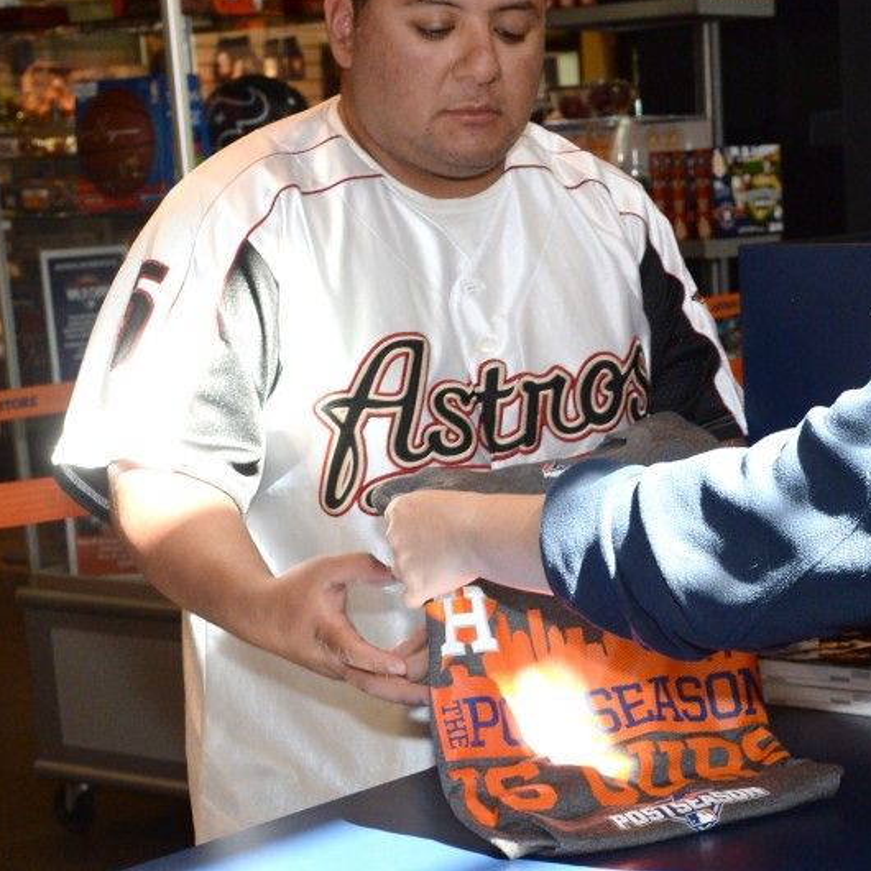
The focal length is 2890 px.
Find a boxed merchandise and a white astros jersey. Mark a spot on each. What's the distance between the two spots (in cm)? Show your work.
Boxed merchandise: at (861, 676), depth ≈ 266.0 cm
White astros jersey: at (368, 388), depth ≈ 276.9 cm
Difference in the image plane ≈ 54.1 cm
Depth difference = 276.9 − 266.0 = 10.9 cm
Distance = √(difference in the image plane² + depth difference²) = √(54.1² + 10.9²) = 55.2 cm
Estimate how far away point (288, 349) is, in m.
2.732
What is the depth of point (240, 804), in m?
2.802
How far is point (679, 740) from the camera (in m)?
2.453
